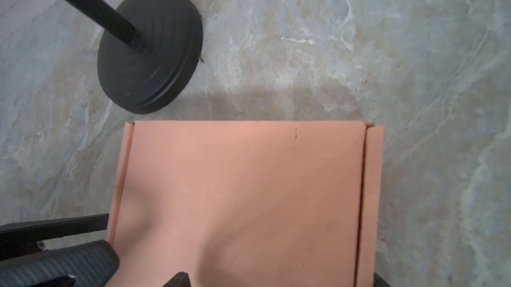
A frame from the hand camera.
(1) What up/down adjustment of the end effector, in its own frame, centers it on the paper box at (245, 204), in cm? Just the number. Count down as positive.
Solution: -3
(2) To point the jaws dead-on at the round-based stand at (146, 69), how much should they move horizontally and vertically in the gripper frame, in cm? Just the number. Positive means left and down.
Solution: [+11, -8]
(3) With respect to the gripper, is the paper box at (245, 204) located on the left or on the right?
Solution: left
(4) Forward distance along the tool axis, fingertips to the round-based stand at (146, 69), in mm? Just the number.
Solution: 131
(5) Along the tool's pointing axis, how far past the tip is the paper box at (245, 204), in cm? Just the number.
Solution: 2
